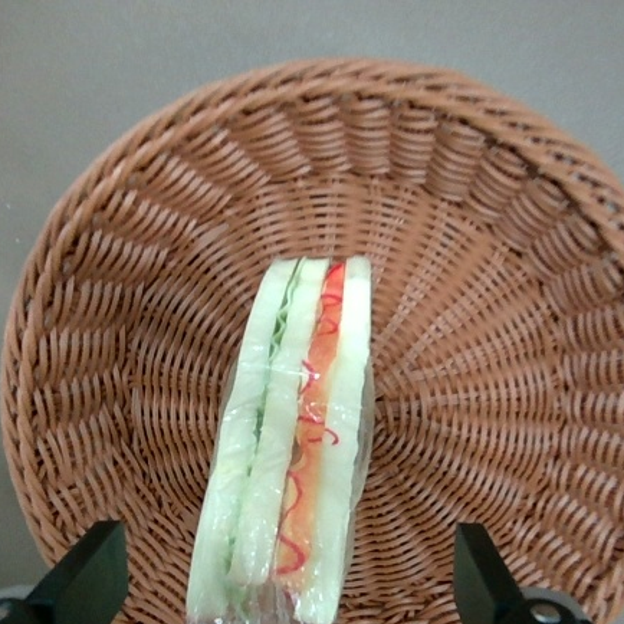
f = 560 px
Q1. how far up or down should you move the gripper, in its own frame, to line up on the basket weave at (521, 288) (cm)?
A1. For the arm to point straight at the basket weave at (521, 288), its up/down shift in the tool frame is 6.5 centimetres up.

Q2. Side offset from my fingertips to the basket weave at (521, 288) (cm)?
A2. The sideways correction needed to align the end effector with the basket weave at (521, 288) is 10.1 centimetres to the right.

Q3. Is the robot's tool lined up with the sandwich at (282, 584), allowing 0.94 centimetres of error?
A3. No

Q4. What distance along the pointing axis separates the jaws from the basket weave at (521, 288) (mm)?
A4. Only counting the approach direction, the basket weave at (521, 288) is forward of the fingertip plane by 115 millimetres.

